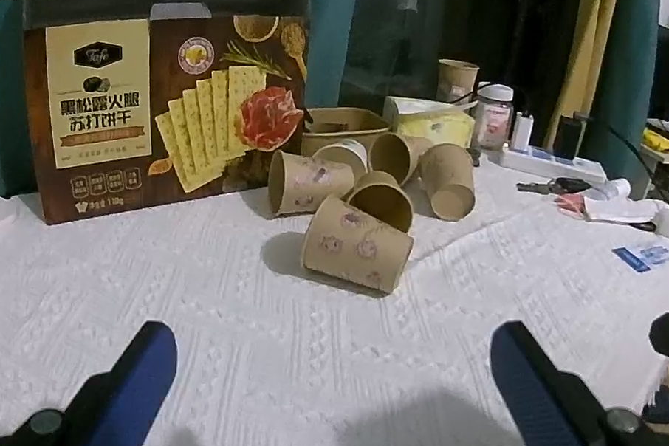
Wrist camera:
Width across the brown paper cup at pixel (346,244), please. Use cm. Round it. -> 6 cm.
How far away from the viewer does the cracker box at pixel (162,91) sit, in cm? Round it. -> 45 cm.
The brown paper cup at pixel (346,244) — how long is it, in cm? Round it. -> 9 cm.
